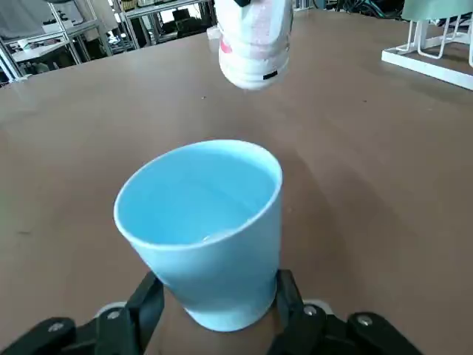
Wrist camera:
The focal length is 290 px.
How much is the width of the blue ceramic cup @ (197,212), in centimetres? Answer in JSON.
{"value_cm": 7.0}
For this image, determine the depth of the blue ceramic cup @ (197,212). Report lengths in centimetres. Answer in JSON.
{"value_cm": 18.2}
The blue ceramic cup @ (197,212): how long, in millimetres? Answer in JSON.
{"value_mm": 98}
